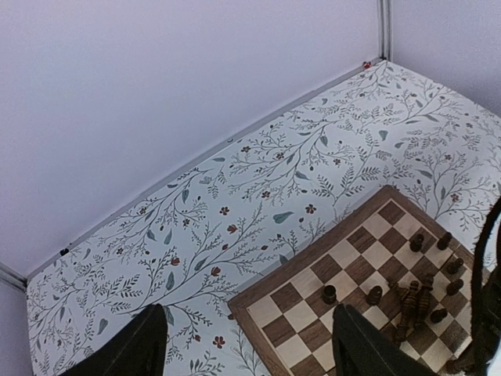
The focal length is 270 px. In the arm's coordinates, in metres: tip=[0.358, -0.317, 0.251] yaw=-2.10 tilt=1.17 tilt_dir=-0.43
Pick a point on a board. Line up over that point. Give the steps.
Board: pixel (282, 315)
Spot straight below the gripper: (294, 356)
Gap right in the image: about -0.011 m
Gap up in the image: about 0.051 m
Image right, in the arm's axes = (cos(yaw), sin(yaw)) = (cos(-2.10), sin(-2.10)) = (-0.505, -0.863)
Image up, in the arm's axes = (-sin(yaw), cos(yaw)) = (0.863, -0.505)
Move = gap right * image right + gap up * image up = -0.011 * (-0.505, -0.863) + 0.051 * (0.863, -0.505) = (0.050, -0.016) m
Goal = tip + move = (0.358, -0.317) + (0.050, -0.016) = (0.408, -0.333) m
Length of the move = sqrt(0.050^2 + (-0.016)^2) = 0.052 m
Lined up before moving (within 0.02 m)? 0.052 >= 0.02, so no
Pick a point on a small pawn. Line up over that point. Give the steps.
Small pawn: pixel (456, 285)
Spot straight below the gripper: (294, 356)
Gap right in the image: about 0.199 m
Gap up in the image: about 0.039 m
Image right, in the arm's axes = (cos(yaw), sin(yaw)) = (cos(-2.10), sin(-2.10)) = (-0.505, -0.863)
Image up, in the arm's axes = (-sin(yaw), cos(yaw)) = (0.863, -0.505)
Move = gap right * image right + gap up * image up = 0.199 * (-0.505, -0.863) + 0.039 * (0.863, -0.505) = (-0.067, -0.191) m
Goal = tip + move = (0.358, -0.317) + (-0.067, -0.191) = (0.291, -0.508) m
Length of the move = sqrt((-0.067)^2 + (-0.191)^2) = 0.202 m
Lined up before moving (within 0.02 m)? 0.202 >= 0.02, so no
